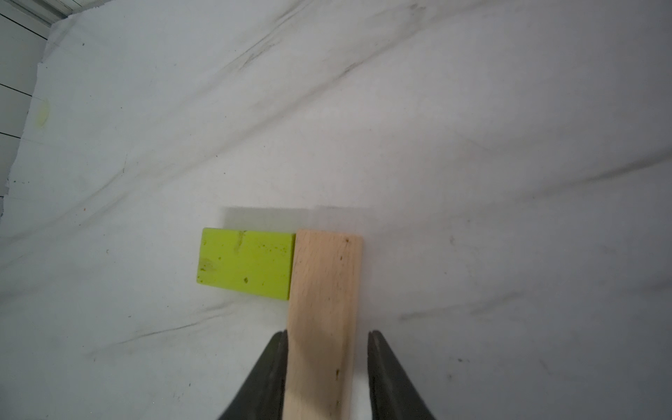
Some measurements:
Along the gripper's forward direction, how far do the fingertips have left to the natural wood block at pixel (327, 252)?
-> 15 mm
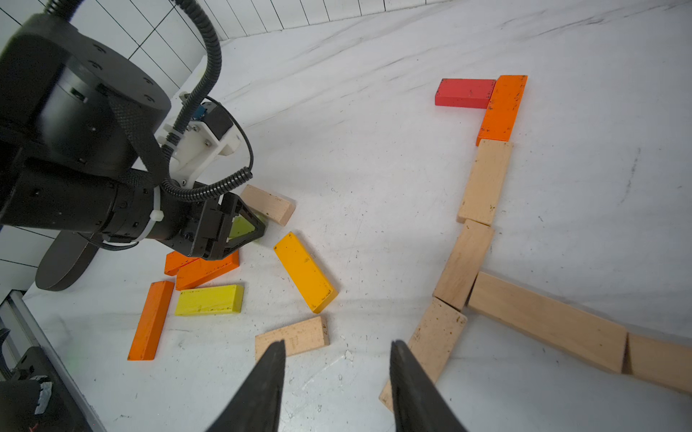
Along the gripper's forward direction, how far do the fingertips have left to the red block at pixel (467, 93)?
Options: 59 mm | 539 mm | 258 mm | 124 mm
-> 258 mm
